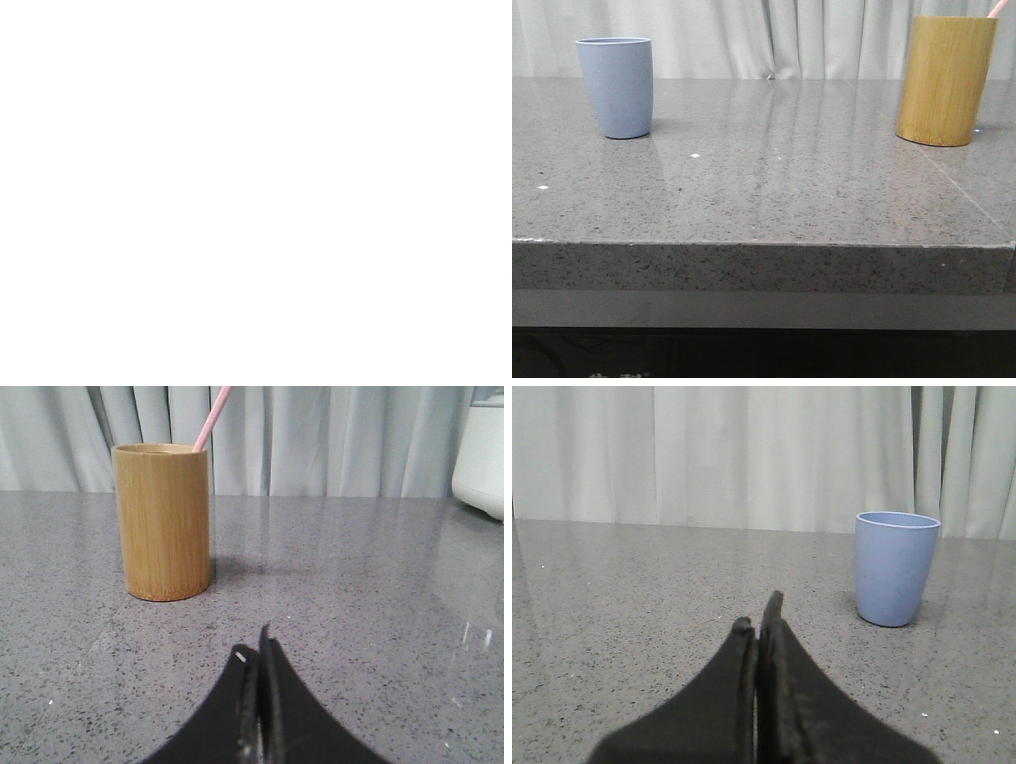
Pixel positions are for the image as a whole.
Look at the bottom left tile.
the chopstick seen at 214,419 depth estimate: 12.6 in
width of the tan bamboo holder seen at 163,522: 3.0 in
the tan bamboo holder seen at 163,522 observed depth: 12.8 in
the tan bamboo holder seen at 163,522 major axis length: 5.9 in
